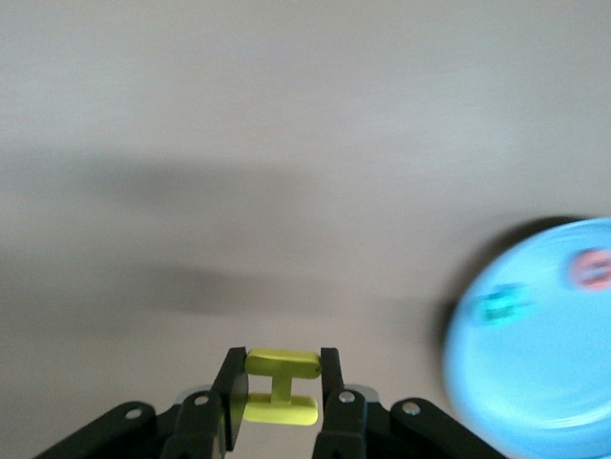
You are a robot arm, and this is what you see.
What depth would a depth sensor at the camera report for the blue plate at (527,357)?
About 0.290 metres
